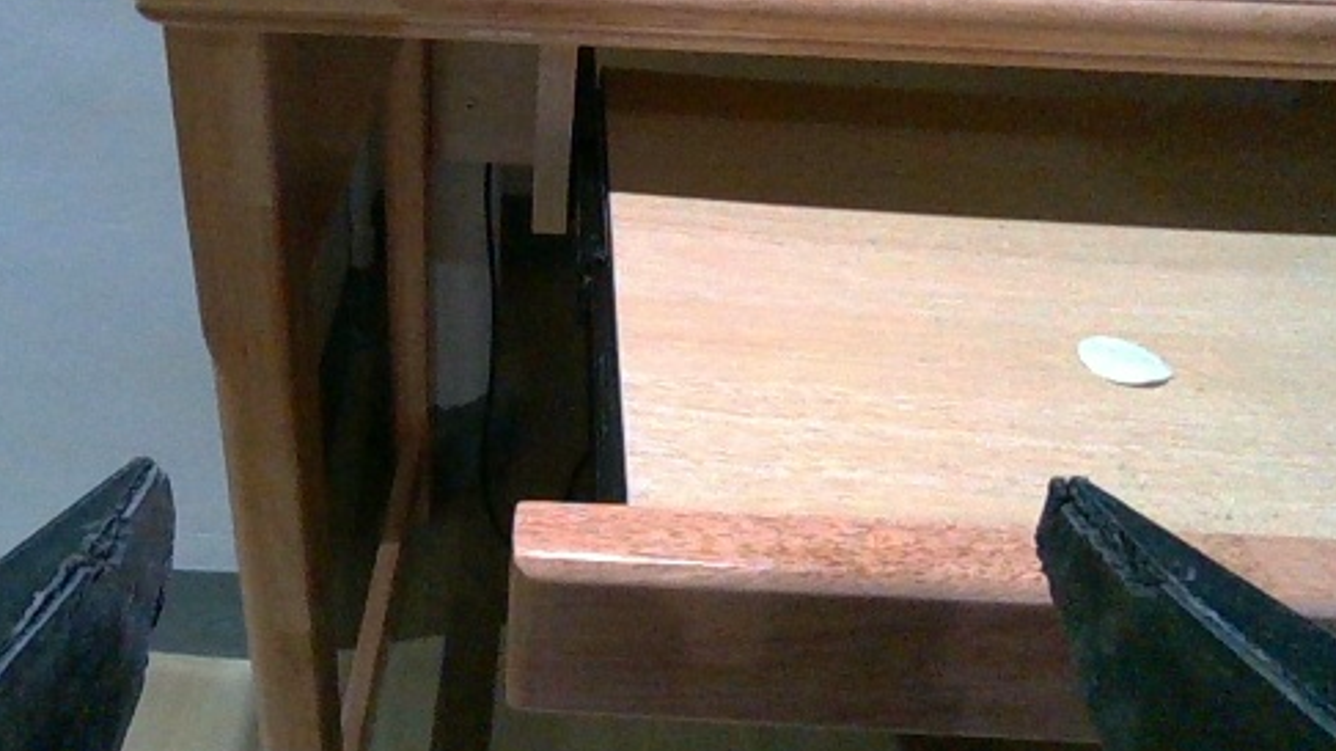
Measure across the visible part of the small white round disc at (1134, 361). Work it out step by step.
True size ≈ 2.5 cm
Edge pixels: (1081, 361), (1166, 361)
Size in the image = 1166 - 1081 = 85 px
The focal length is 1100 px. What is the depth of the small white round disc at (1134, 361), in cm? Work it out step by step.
Distance from the camera = focal length · true size / size in the image = 1100 · 2.5 / 85 = 32.4 cm
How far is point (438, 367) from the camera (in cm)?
102.4
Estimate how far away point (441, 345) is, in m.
1.01
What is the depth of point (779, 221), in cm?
37.4
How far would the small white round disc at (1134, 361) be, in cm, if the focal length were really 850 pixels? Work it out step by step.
Distance from the camera = focal length · true size / size in the image = 850 · 2.5 / 85 = 25.0 cm
